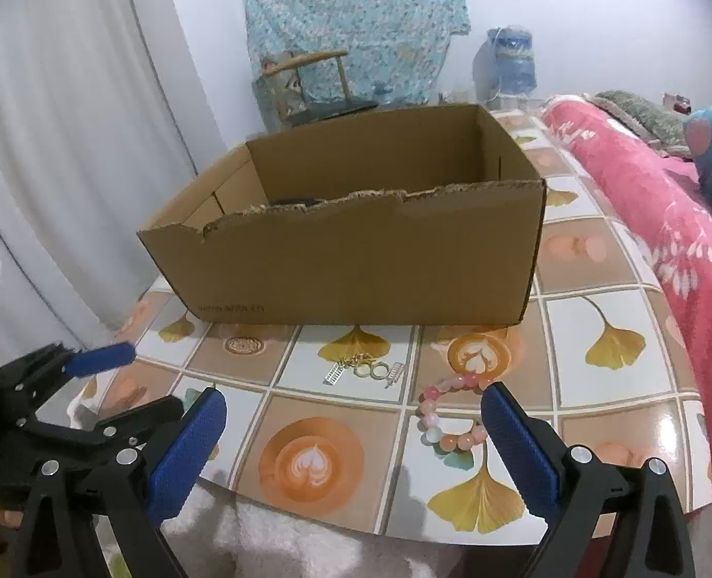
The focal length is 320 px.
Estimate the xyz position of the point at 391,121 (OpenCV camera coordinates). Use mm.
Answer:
(41, -189, 325)

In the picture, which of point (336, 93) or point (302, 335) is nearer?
point (302, 335)

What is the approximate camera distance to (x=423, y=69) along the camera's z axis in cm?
149.3

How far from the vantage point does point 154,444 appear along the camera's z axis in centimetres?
6.7

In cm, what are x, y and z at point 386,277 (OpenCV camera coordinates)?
(1.9, -0.7, 20.4)

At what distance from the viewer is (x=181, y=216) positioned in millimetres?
266

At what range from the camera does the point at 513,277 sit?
184 mm

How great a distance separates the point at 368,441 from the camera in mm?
174

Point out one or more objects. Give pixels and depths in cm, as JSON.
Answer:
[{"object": "tabletop", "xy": [608, 425], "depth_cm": 13.3}]

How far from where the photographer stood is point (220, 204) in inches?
12.74

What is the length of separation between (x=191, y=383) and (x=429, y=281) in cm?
20.6

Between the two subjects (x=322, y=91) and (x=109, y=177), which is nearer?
(x=109, y=177)

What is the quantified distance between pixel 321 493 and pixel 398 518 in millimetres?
46

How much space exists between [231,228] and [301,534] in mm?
192

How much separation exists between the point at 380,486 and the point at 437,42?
6.487 feet

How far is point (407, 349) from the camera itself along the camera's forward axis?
0.719 feet

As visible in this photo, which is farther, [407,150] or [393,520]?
[407,150]

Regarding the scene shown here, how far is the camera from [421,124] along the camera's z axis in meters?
0.319
